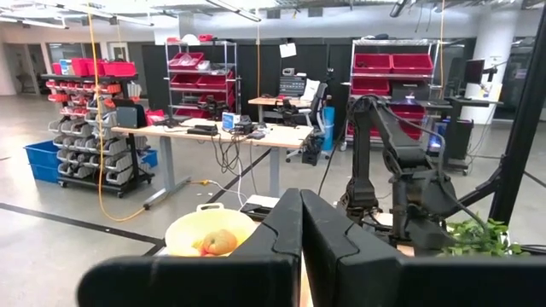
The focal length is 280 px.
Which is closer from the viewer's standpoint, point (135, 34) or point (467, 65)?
point (467, 65)

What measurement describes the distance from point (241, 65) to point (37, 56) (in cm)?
397.7

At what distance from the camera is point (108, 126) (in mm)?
2579

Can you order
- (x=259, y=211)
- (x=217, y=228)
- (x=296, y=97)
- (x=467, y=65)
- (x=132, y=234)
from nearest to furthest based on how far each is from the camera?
(x=217, y=228) < (x=259, y=211) < (x=132, y=234) < (x=467, y=65) < (x=296, y=97)

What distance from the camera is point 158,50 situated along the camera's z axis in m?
5.127

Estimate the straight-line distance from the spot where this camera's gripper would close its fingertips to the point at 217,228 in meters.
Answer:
0.461

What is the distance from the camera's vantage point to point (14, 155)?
388.2 centimetres

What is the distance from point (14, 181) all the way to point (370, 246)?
435.7cm

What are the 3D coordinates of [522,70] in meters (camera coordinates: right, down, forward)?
(3.626, -1.257, 4.011)

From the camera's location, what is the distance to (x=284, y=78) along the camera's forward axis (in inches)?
191.38

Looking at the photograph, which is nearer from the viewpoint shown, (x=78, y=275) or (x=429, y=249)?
(x=429, y=249)

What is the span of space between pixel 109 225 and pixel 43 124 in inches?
158.36

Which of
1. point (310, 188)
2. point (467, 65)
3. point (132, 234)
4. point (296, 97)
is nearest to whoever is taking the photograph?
point (132, 234)

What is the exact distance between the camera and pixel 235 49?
4.977 meters

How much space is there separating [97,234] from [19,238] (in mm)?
589

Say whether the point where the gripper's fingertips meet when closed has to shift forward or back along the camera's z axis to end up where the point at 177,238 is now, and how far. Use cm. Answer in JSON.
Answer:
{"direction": "forward", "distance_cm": 36.5}

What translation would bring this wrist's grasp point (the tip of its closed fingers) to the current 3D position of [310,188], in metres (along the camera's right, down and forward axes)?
(0.399, 0.349, 3.070)

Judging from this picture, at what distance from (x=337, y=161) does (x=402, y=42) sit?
201.4cm

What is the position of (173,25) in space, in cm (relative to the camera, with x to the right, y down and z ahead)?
(-193.5, -249.1, 522.0)

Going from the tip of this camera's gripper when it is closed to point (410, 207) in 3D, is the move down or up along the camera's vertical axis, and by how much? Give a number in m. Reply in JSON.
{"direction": "down", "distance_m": 0.083}

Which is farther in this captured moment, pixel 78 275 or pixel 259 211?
pixel 78 275

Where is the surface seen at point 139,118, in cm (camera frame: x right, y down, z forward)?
(-125.2, -34.1, 253.4)

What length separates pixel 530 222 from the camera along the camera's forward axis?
2504mm

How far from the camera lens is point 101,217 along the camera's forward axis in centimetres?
249.7

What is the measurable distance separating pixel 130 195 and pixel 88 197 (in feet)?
1.348

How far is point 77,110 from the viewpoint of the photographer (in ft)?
9.073

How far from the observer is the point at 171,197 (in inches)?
115.10
